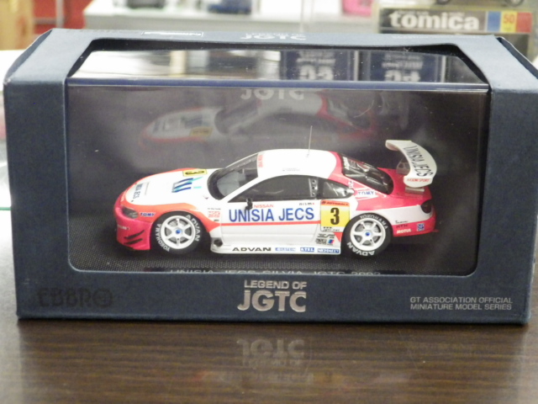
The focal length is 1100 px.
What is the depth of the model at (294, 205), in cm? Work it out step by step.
Endpoints: (115, 219), (430, 193)
Actual size ~ 10.3 cm
Apparent size = sqrt((430 - 115)**2 + (219 - 193)**2) = 316 px
Distance = focal length * actual size / apparent size = 1100 * 10.3 / 316 = 35.9 cm
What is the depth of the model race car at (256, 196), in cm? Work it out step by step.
Endpoints: (115, 219), (430, 192)
Actual size ~ 10.3 cm
Apparent size = sqrt((430 - 115)**2 + (219 - 192)**2) = 316 px
Distance = focal length * actual size / apparent size = 1100 * 10.3 / 316 = 35.9 cm
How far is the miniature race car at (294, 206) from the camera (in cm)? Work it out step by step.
Endpoints: (115, 221), (431, 194)
Actual size ~ 10.3 cm
Apparent size = sqrt((431 - 115)**2 + (221 - 194)**2) = 317 px
Distance = focal length * actual size / apparent size = 1100 * 10.3 / 317 = 35.7 cm
